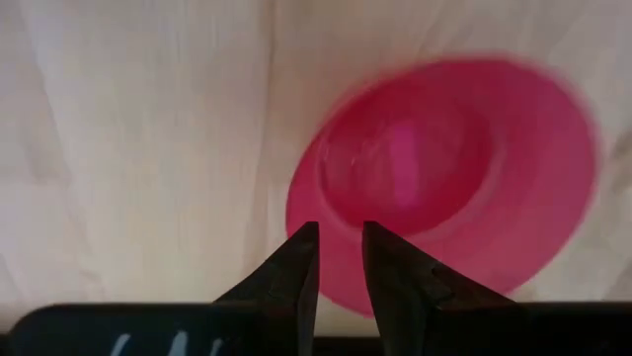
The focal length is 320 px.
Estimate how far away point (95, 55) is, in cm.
12.9
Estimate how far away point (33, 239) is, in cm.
17.0
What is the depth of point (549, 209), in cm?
18.0
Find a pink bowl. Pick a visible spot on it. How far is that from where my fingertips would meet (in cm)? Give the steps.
Where the fingertips would meet: at (348, 237), depth ≈ 11.0 cm
Pink bowl: at (445, 188), depth ≈ 17.0 cm
Forward = object depth − fingertip depth = 17.0 − 11.0 = 6.0 cm
Right of the fingertips ≈ 5.8 cm
Down from the fingertips ≈ -1.5 cm
Total distance = √(forward² + right² + down²) = √(6.0² + 5.8² + (-1.5)²) = 8.5 cm
